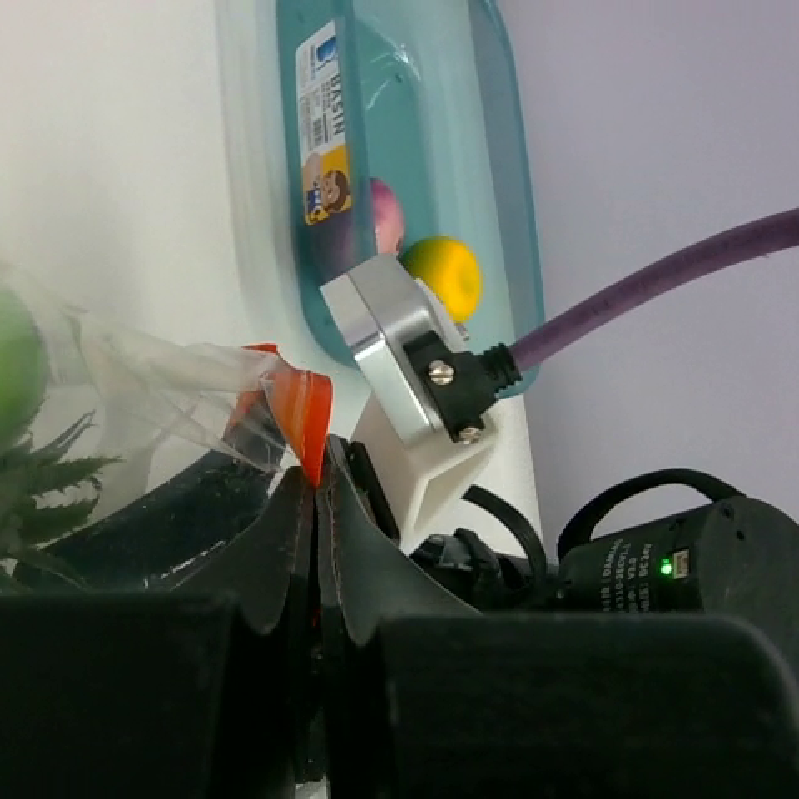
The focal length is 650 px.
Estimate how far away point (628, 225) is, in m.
0.656
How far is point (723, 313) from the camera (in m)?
0.608
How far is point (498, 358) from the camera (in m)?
0.155
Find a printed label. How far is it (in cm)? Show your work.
Pixel: (320, 92)
Endpoints: (315, 33), (328, 216)
Apparent span = √((328 − 315)² + (216 − 33)²) = 183 px
True span ≈ 12.2 cm
Depth = focal length × true span ÷ apparent span = 650 × 12.2 ÷ 183 = 43.3 cm
